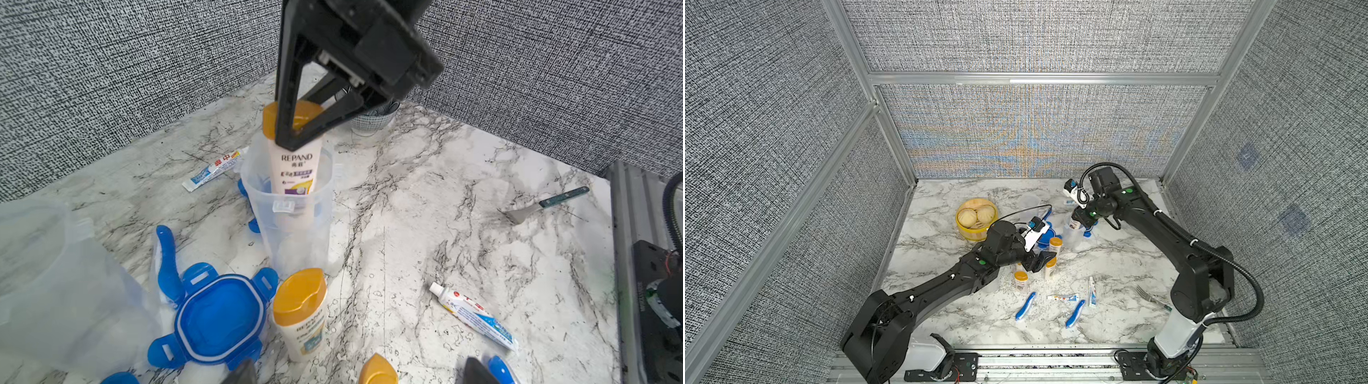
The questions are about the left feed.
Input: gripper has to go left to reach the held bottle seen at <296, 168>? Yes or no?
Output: yes
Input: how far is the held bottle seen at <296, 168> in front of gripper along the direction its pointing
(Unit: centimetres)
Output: roughly 13.1 centimetres
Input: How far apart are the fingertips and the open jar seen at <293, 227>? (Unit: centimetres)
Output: roughly 14.2 centimetres
